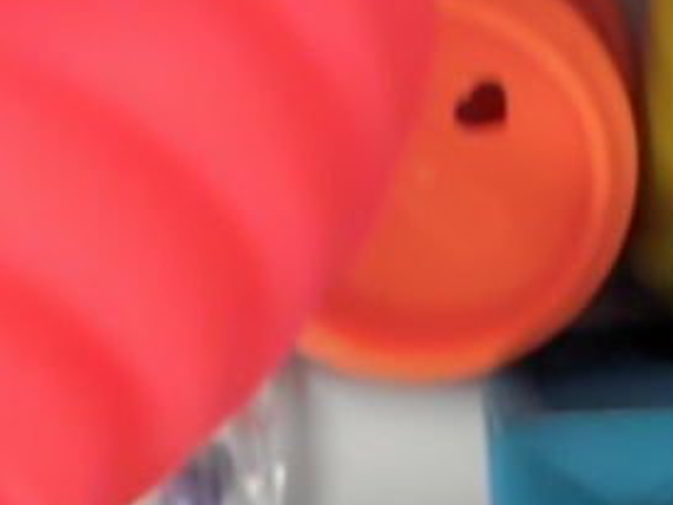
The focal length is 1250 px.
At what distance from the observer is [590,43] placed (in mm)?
110

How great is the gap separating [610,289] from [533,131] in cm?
3.9

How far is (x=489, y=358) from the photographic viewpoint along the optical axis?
0.395ft

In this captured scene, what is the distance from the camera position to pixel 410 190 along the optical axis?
11.7 cm

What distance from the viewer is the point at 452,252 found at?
0.120 m

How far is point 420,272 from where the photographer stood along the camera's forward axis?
12.0cm

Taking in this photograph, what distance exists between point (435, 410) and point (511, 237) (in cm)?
4.1

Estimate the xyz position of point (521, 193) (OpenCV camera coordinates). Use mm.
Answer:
(17, -6, 117)

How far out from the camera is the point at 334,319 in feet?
0.399

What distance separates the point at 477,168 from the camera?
116mm

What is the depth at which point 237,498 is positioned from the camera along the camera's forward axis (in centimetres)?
15.2

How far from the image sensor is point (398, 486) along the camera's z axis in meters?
0.157

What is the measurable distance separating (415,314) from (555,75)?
2.8 cm

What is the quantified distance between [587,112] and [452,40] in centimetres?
1.4

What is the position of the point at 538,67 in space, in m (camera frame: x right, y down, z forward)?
(0.018, -0.017, 0.110)

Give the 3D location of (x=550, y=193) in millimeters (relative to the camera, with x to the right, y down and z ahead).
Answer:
(20, -6, 116)
